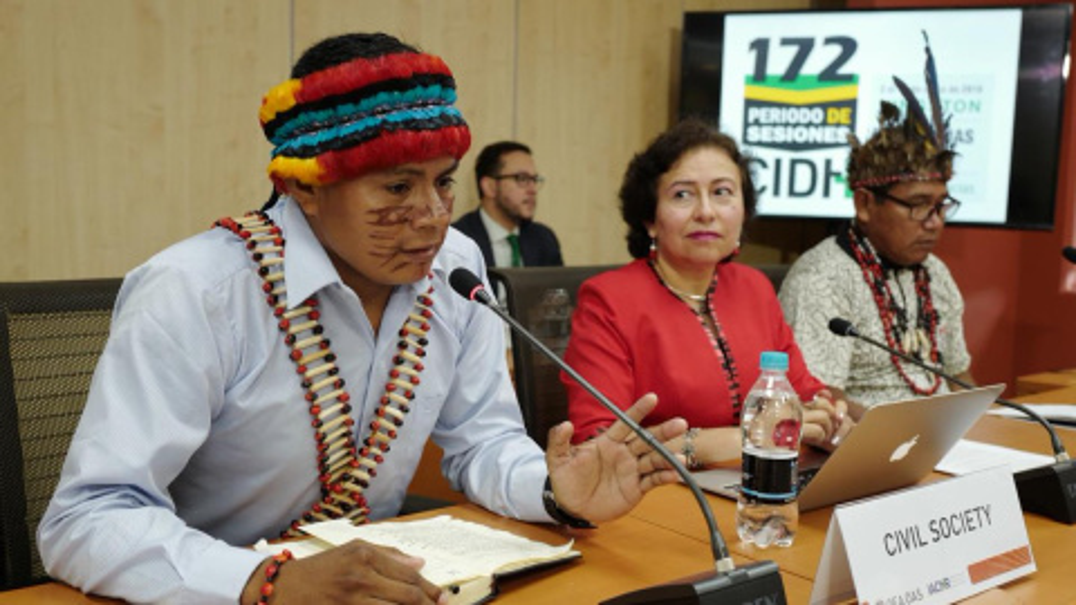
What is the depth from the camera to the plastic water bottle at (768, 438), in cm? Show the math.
Edges: (772, 351), (766, 548)
Real span parallel to the image plane ≈ 24.7 cm
Span in pixels = √((772 - 766)² + (548 - 351)²) = 197 px
Focal length ≈ 1040 px
Distance from the camera = focal length × real span / span in pixels = 1040 × 24.7 / 197 = 130.4 cm
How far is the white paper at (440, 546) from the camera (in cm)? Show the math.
Edges: (324, 542), (572, 544)
Real span parallel to the image plane ≈ 28.9 cm
Span in pixels = √((572 - 324)² + (544 - 542)²) = 248 px
Distance from the camera = focal length × real span / span in pixels = 1040 × 28.9 / 248 = 121.2 cm
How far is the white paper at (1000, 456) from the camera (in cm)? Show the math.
Edges: (936, 465), (1053, 459)
Real span parallel to the image plane ≈ 19.6 cm
Span in pixels = √((1053 - 936)² + (465 - 459)²) = 117 px
Distance from the camera = focal length × real span / span in pixels = 1040 × 19.6 / 117 = 174.2 cm
